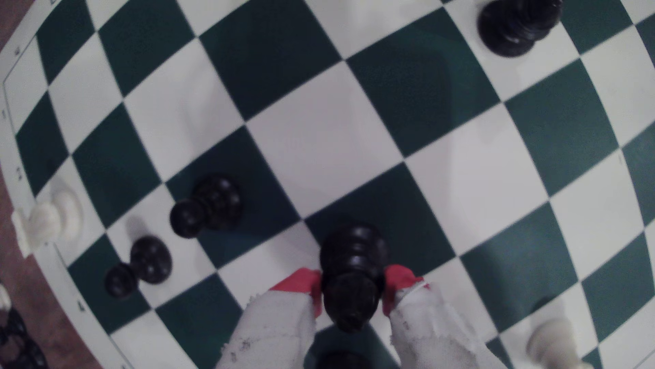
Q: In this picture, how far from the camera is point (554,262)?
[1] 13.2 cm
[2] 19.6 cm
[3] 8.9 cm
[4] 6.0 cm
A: 1
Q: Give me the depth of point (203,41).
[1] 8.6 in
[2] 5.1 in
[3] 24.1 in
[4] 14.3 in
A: 2
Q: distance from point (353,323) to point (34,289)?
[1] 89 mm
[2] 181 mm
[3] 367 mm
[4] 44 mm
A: 2
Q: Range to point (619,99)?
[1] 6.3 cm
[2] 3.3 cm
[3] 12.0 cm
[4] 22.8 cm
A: 3
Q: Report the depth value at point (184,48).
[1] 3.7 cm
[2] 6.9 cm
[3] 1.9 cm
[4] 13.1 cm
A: 4
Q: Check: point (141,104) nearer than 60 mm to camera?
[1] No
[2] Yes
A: 1
